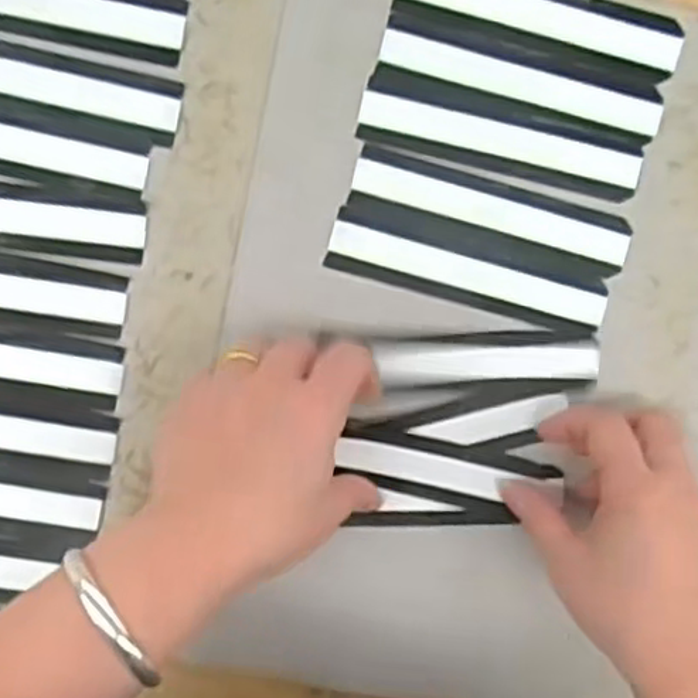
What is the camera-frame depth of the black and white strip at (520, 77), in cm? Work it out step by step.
Opposite edges: (383, 44), (659, 123)
Actual span across the line of sight ≈ 14.0 cm
Span in pixels = √((659 - 383)² + (123 - 44)²) = 287 px
Focal length ≈ 890 px
Distance = focal length × actual span / span in pixels = 890 × 14.0 / 287 = 43.4 cm
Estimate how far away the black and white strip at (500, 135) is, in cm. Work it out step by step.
Opposite edges: (361, 106), (639, 175)
Actual span across the line of sight ≈ 14.1 cm
Span in pixels = √((639 - 361)² + (175 - 106)²) = 286 px
Distance = focal length × actual span / span in pixels = 890 × 14.1 / 286 = 43.9 cm
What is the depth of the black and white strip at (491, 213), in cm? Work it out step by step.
Opposite edges: (356, 166), (627, 247)
Actual span across the line of sight ≈ 14.1 cm
Span in pixels = √((627 - 356)² + (247 - 166)²) = 283 px
Distance = focal length × actual span / span in pixels = 890 × 14.1 / 283 = 44.3 cm
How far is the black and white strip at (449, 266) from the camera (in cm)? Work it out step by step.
Opposite edges: (330, 237), (603, 316)
Actual span across the line of sight ≈ 14.2 cm
Span in pixels = √((603 - 330)² + (316 - 237)²) = 284 px
Distance = focal length × actual span / span in pixels = 890 × 14.2 / 284 = 44.5 cm
